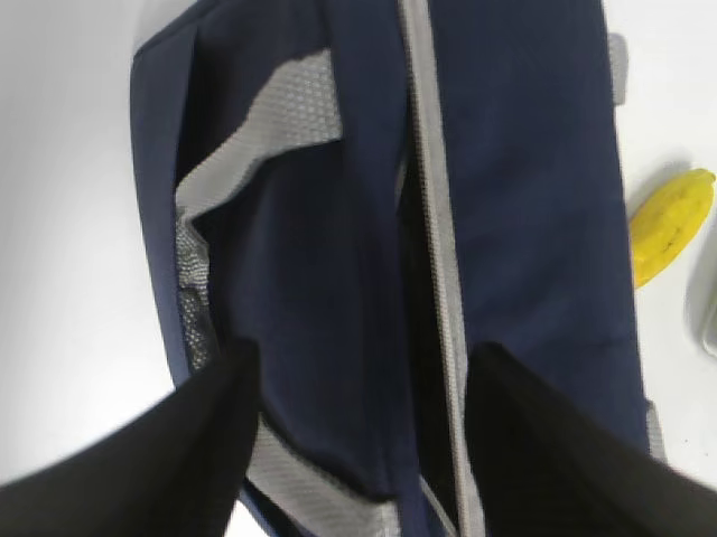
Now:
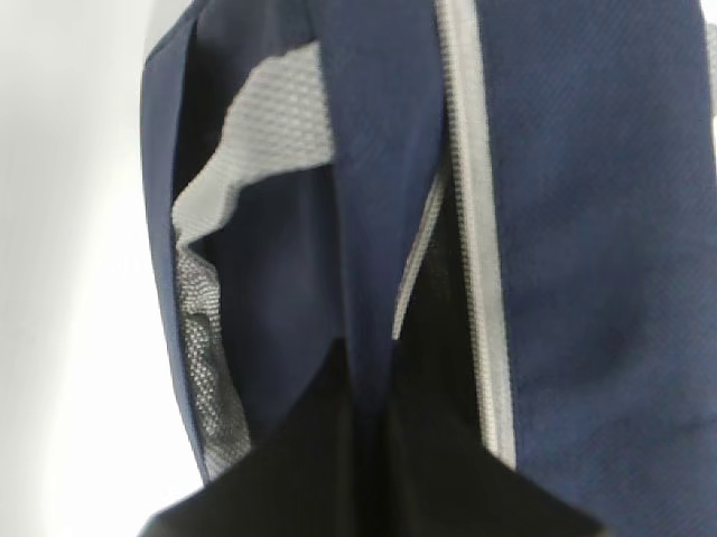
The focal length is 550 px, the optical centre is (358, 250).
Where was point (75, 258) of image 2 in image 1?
[77, 219]
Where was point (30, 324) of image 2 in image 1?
[31, 278]
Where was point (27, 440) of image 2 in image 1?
[21, 387]
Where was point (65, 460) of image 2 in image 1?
[57, 408]
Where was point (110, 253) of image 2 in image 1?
[111, 216]
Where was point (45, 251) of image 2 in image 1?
[49, 210]
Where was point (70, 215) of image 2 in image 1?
[74, 178]
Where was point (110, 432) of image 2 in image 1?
[101, 383]
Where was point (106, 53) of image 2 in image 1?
[118, 30]
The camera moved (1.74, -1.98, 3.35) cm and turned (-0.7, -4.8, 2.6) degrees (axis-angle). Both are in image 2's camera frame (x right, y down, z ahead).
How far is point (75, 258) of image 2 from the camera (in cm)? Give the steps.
In image 1: (77, 219)
Lens distortion: small
With the camera's turn undone = (77, 219) rotated by (0.7, 4.8, -2.6) degrees = (131, 225)
Parallax in x = 131 - 75 = 56 px
Pixels from centre = 131 - 358 = -227 px
Depth = (focal length * move right - pixels from centre * move ahead) / parallax = (550 * 1.74 - (-227) * 3.35) / 56 = (957 - (-760.45)) / 56 = 1717.45 / 56 = 30.7 cm
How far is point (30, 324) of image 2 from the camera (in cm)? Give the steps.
In image 1: (31, 278)
Lens distortion: small
With the camera's turn undone = (31, 278) rotated by (0.7, 4.8, -2.6) degrees = (92, 283)
Parallax in x = 92 - 30 = 62 px
Pixels from centre = 92 - 358 = -266 px
Depth = (focal length * move right - pixels from centre * move ahead) / parallax = (550 * 1.74 - (-266) * 3.35) / 62 = (957 - (-891.1)) / 62 = 1848.1 / 62 = 29.8 cm
